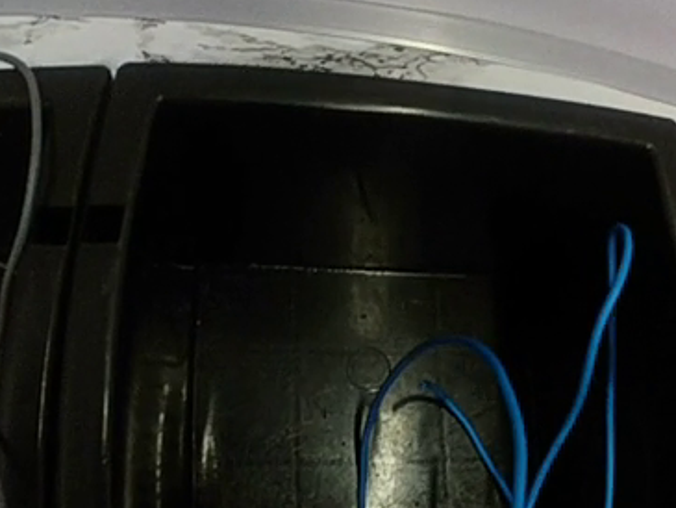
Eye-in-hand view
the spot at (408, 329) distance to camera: 17.9 centimeters
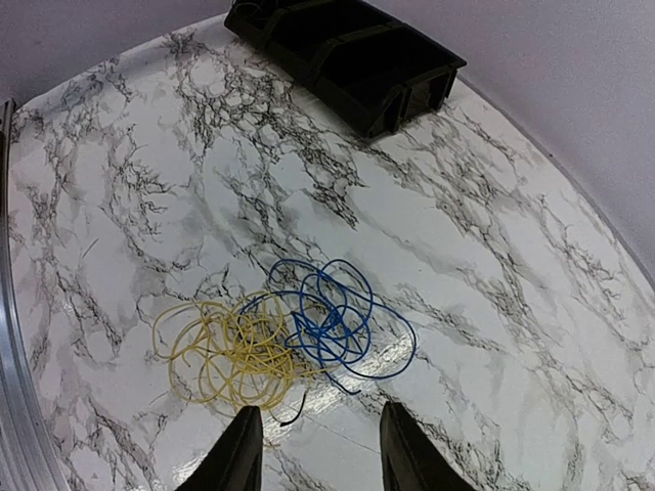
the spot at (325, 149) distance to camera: 41.2 centimeters
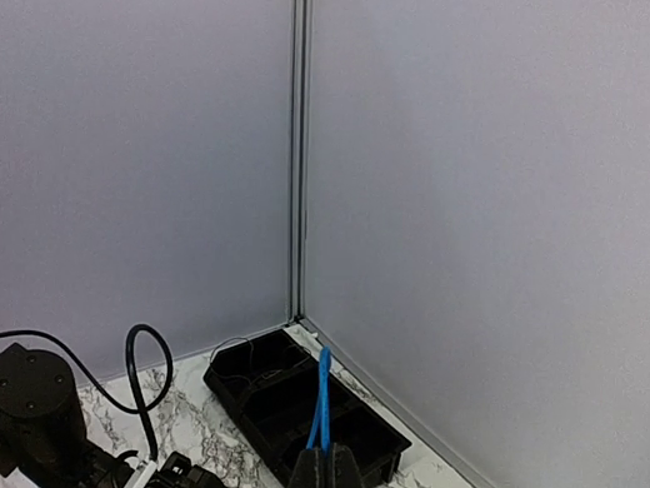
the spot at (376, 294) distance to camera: 78.1 centimeters
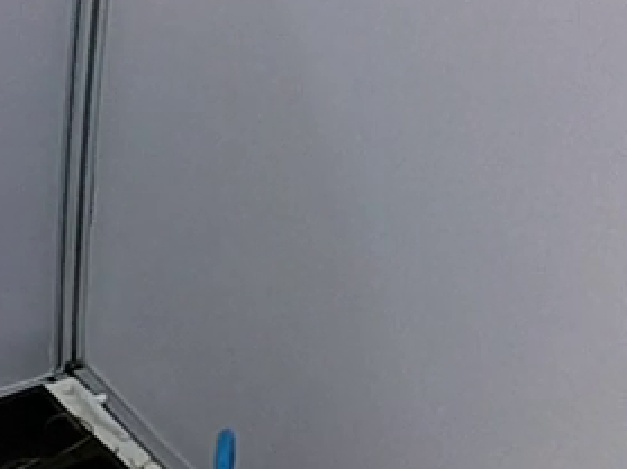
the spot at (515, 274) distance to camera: 52.5 centimeters
